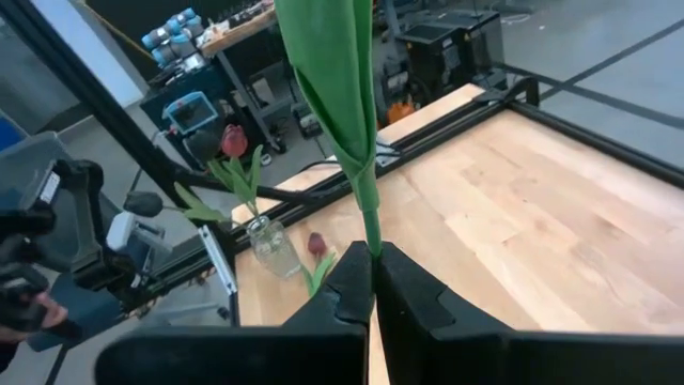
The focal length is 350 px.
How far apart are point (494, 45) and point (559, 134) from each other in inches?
74.12

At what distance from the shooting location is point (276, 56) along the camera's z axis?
3.500 m

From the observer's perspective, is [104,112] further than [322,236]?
No

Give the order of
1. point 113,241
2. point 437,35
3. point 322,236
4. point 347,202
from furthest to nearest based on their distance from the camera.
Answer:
1. point 437,35
2. point 113,241
3. point 347,202
4. point 322,236

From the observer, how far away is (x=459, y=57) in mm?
2255

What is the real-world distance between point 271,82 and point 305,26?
346.8cm

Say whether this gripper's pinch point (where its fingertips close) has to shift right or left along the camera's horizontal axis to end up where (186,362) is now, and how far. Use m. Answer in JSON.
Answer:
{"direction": "left", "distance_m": 0.027}

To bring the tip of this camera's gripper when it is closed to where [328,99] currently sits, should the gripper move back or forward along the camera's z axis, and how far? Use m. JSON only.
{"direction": "back", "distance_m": 0.021}

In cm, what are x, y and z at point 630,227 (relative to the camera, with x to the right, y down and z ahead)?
(41.4, 4.8, 49.4)

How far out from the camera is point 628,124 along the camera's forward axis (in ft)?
5.807

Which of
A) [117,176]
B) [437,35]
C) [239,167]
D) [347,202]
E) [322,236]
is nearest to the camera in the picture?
[239,167]

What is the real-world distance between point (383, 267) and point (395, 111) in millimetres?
2025

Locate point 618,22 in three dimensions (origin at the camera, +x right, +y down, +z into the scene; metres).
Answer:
(2.009, -1.252, 2.500)

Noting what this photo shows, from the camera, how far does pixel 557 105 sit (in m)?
2.094

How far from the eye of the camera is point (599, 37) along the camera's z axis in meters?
2.453

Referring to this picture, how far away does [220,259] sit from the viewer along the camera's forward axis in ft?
2.363

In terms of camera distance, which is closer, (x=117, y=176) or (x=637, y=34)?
(x=637, y=34)

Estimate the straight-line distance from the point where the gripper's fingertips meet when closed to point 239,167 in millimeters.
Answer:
439

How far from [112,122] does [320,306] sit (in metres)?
0.653

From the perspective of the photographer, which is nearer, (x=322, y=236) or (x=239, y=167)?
(x=239, y=167)

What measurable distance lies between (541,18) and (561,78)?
44.67 inches

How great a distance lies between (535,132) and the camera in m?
0.714

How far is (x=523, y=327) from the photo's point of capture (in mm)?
452

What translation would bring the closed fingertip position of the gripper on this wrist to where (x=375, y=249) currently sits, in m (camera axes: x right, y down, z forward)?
(-0.001, -0.003, -0.011)

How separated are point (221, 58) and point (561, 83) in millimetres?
2352

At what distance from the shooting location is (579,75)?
2.220 metres

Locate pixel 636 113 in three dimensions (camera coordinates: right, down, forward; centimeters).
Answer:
(154.5, -42.3, 180.2)
